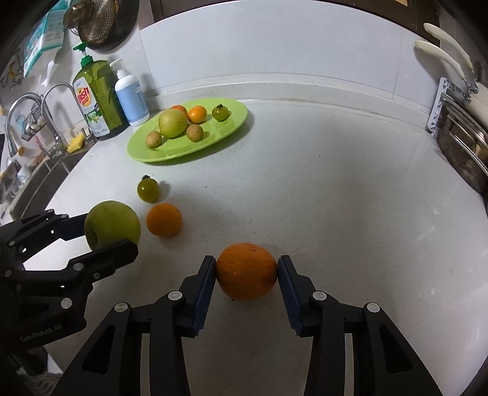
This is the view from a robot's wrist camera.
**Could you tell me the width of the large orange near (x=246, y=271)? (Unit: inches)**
About 1.5 in.

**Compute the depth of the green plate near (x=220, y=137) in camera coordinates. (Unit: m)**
About 0.234 m.

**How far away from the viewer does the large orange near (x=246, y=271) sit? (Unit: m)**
About 0.105 m.

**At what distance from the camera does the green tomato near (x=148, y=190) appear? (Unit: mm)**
About 187 mm.

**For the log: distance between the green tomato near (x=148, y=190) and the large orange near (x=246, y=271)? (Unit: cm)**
About 14.7 cm.

